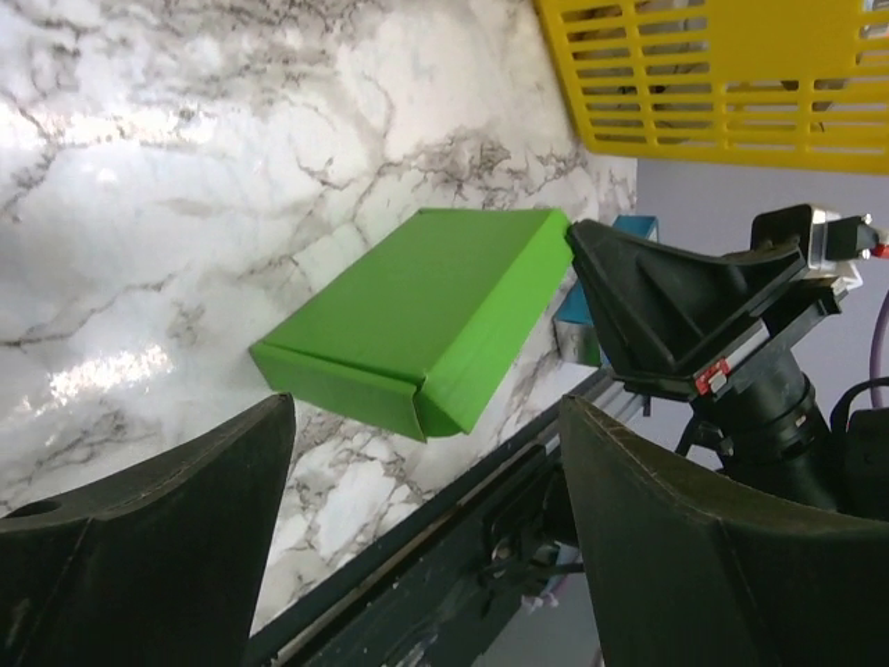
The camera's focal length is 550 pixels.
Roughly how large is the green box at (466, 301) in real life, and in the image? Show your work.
True span ≈ 13.5 cm
Endpoints: (333, 411), (567, 220)
Apparent span = sqrt((567 - 333)^2 + (411 - 220)^2) = 302 px
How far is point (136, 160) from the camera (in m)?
0.175
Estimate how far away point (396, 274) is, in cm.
24.0
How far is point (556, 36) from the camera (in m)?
0.378
